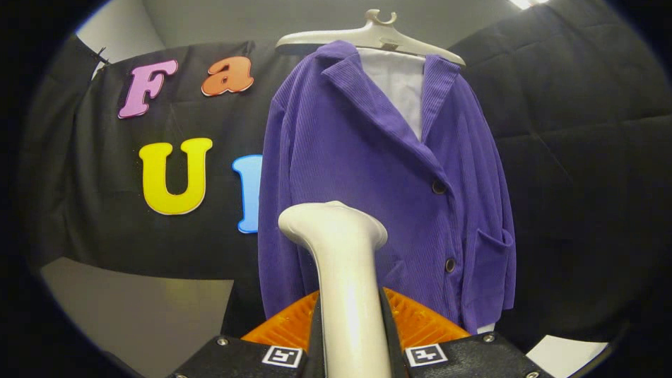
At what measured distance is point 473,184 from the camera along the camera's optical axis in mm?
291

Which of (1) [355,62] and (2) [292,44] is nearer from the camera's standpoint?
(1) [355,62]

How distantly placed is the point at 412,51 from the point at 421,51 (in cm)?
2.3

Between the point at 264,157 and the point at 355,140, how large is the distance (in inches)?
4.71

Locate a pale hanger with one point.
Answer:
(374, 34)

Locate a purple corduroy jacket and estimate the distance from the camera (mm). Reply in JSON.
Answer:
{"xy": [383, 188], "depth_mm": 280}

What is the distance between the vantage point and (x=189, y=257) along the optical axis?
27.29 inches

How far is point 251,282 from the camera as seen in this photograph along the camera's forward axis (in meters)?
0.748

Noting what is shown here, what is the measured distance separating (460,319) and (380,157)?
0.964 feet

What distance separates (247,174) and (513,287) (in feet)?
2.856

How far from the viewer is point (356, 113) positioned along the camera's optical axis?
276 millimetres

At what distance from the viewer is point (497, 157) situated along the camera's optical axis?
0.326 meters

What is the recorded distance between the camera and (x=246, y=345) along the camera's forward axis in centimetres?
5.9

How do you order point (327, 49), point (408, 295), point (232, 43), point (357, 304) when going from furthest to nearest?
point (232, 43) > point (327, 49) > point (408, 295) > point (357, 304)

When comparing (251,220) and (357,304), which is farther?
(251,220)

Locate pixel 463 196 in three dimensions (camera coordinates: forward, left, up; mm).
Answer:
(291, -178, -11)

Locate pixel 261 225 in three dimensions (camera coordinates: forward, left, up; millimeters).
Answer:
(286, 96, -53)

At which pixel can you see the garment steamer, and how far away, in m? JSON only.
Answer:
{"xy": [347, 280], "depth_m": 0.114}

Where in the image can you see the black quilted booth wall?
(587, 160)

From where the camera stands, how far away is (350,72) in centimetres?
26.8

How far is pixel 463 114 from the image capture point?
0.312m
